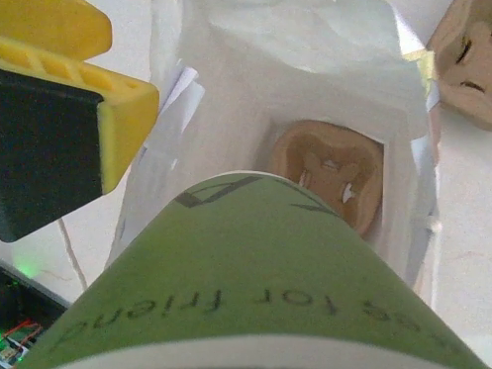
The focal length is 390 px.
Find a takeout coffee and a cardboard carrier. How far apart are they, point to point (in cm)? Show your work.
Takeout coffee: pixel (234, 294), depth ≈ 6.1 cm
Cardboard carrier: pixel (329, 175), depth ≈ 36.2 cm
Offset across the image ≈ 9.8 cm
Depth offset = 36.2 − 6.1 = 30.1 cm
Straight-line distance = √(offset across the image² + depth offset²) = √(9.8² + 30.1²) = 31.7 cm
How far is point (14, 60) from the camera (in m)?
0.109
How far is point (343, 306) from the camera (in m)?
0.060
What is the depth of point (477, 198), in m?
0.370
